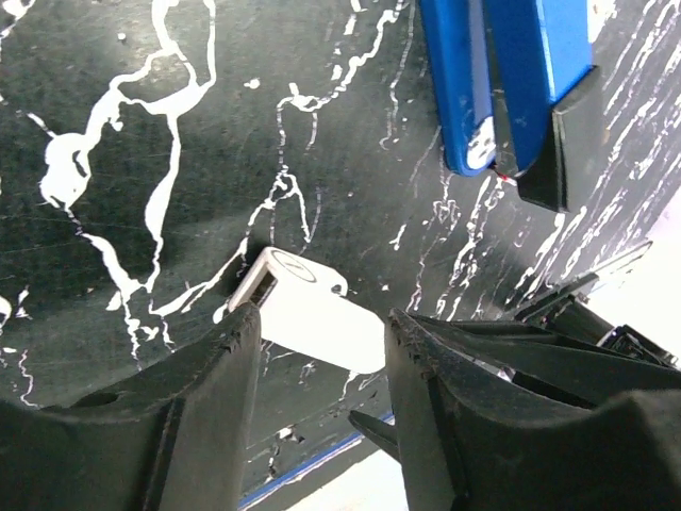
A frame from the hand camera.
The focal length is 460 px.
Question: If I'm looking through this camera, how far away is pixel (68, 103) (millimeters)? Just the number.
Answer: 108

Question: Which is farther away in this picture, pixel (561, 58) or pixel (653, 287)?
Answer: pixel (653, 287)

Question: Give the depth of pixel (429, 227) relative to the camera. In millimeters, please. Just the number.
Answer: 255

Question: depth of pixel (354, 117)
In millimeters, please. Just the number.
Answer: 172

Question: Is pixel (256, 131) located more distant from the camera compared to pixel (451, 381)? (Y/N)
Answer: Y

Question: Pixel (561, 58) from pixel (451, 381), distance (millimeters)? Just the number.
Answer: 120

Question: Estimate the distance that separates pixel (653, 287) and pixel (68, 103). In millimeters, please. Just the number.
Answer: 830

